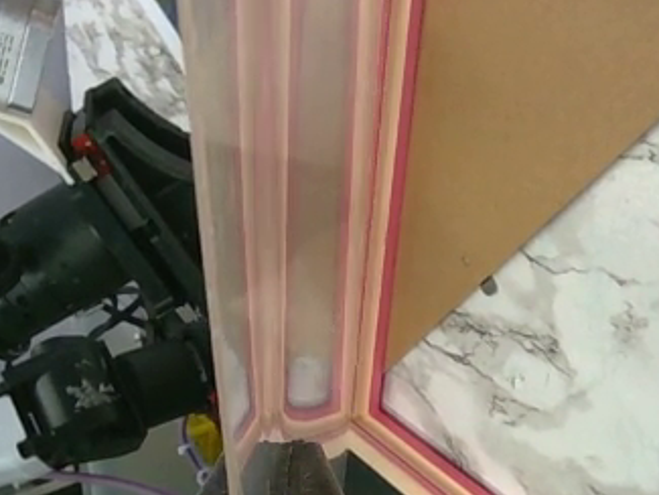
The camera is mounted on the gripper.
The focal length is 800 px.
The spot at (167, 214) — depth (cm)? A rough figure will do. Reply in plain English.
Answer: From the lens, the spot at (167, 214) is about 36 cm away.
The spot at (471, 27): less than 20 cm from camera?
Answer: no
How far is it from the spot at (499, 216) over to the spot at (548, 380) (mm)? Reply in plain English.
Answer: The distance of the spot at (499, 216) from the spot at (548, 380) is about 76 mm.
